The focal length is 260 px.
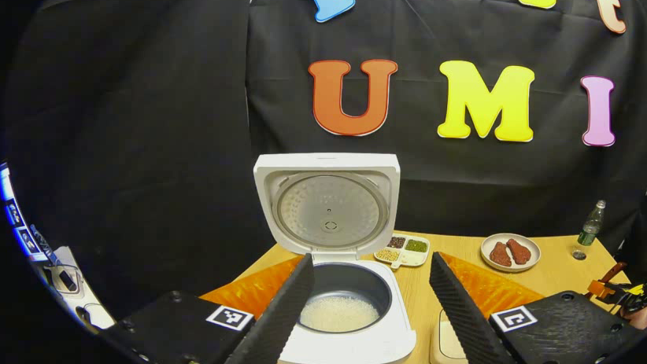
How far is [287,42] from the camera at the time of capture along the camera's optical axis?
86.8 cm

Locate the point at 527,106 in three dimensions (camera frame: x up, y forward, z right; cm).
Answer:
(28.1, 61.8, 69.7)

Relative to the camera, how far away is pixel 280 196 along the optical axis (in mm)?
443

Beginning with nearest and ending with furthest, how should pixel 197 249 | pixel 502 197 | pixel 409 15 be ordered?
pixel 409 15
pixel 502 197
pixel 197 249

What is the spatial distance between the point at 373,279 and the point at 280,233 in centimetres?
21.4

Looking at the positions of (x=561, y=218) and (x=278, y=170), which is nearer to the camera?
(x=278, y=170)

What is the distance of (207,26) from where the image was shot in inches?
27.94

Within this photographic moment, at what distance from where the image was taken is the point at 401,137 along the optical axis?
85.8 cm

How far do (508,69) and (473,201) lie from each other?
57.8 centimetres

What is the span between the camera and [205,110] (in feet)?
2.738

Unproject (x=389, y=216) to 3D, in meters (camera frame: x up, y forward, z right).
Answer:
(-0.075, 0.451, 0.119)

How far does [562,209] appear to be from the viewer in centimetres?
66.4

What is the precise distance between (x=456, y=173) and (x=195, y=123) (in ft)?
3.209

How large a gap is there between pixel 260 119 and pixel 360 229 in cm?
74.6

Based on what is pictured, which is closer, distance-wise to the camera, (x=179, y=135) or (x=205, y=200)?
(x=179, y=135)

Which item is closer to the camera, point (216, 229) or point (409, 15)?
point (409, 15)

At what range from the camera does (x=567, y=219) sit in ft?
2.186

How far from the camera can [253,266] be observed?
0.710 meters

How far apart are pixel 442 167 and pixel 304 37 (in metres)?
0.798

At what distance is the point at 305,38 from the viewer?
33.52 inches

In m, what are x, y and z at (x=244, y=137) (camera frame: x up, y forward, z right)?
(0.193, 0.994, -0.334)

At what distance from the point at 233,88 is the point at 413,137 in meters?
0.733

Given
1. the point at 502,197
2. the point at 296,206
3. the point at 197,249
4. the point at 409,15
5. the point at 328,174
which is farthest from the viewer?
the point at 197,249
